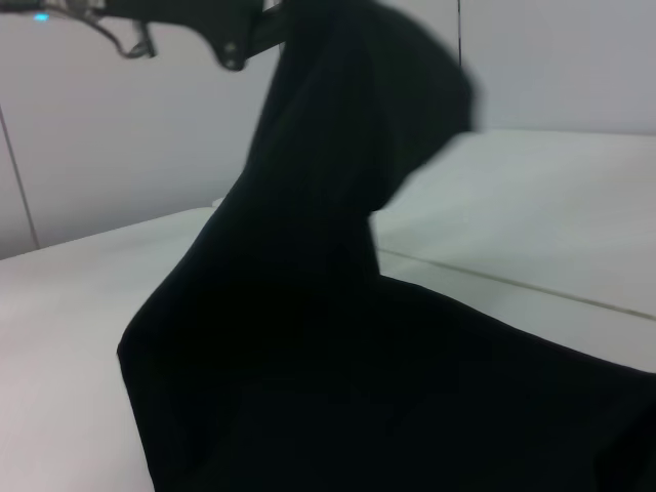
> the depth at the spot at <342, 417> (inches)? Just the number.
13.7
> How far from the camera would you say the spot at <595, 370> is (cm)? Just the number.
36.6
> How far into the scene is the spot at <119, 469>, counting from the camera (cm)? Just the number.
32.7
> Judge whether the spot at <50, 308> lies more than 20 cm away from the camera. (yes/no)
Yes.
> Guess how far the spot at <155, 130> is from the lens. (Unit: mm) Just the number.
852
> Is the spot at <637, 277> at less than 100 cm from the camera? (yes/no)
Yes.
